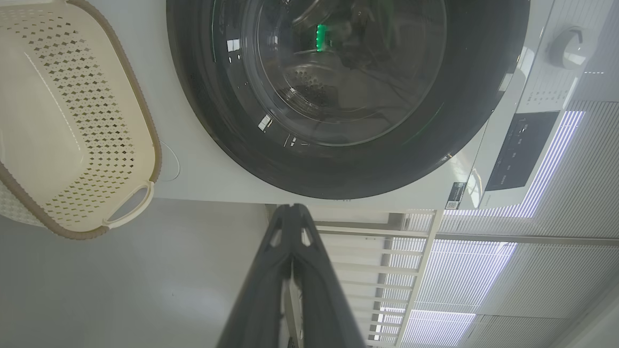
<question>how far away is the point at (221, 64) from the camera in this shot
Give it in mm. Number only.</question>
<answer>364</answer>
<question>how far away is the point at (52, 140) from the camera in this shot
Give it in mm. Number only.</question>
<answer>385</answer>
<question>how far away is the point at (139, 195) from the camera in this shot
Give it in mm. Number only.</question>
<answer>419</answer>
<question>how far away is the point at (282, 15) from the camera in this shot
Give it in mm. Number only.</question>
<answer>381</answer>
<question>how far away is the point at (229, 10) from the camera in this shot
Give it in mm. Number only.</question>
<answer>333</answer>
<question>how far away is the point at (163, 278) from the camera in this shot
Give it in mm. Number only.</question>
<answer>656</answer>
